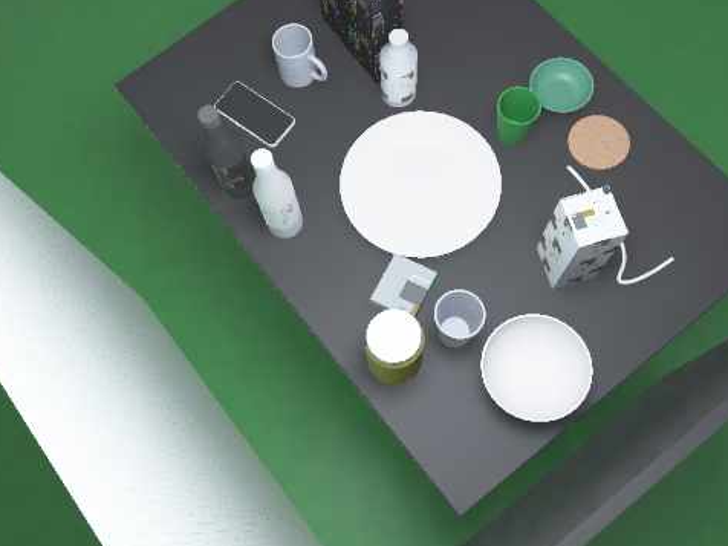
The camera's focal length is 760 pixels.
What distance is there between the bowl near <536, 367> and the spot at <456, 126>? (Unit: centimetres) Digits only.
43
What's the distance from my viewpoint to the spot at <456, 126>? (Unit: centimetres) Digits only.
130
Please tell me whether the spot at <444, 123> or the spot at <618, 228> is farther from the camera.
spot at <444, 123>
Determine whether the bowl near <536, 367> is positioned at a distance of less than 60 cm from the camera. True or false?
false
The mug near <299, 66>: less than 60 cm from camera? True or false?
false
